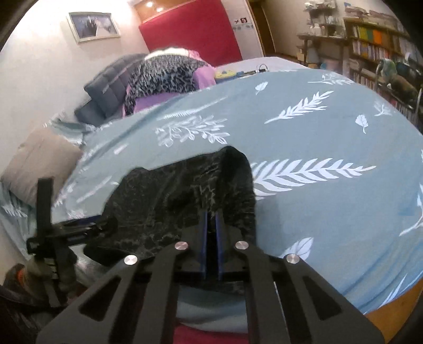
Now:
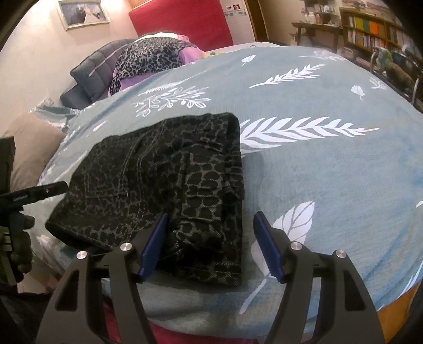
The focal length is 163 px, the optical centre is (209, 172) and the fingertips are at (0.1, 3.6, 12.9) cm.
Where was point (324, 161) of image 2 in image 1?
[325, 203]
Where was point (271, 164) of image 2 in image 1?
[283, 206]
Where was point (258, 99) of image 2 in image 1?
[273, 137]
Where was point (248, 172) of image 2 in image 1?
[266, 213]
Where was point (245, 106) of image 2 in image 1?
[261, 145]
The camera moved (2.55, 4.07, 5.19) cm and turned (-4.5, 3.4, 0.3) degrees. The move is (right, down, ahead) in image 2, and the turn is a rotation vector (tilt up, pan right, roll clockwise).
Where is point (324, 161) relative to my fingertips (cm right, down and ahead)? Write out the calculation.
In image 1: (325, 203)
Lens distortion: too large to triangulate
Estimated depth ≈ 14.9 cm
Right of the camera ≈ 12.8 cm
Down from the camera ≈ -1.2 cm
From the fingertips = (right, down, depth) - fingertips = (12.8, -1.2, 14.9) - (0.1, 3.6, 12.9) = (12.7, -4.8, 2.0) cm
Between the fingers? no
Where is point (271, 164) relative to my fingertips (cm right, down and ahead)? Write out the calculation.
In image 1: (283, 206)
Lens distortion: too large to triangulate
Estimated depth ≈ 17.1 cm
Right of the camera ≈ 6.8 cm
Down from the camera ≈ -0.9 cm
From the fingertips = (right, down, depth) - fingertips = (6.8, -0.9, 17.1) - (0.1, 3.6, 12.9) = (6.7, -4.5, 4.2) cm
Between the fingers? no
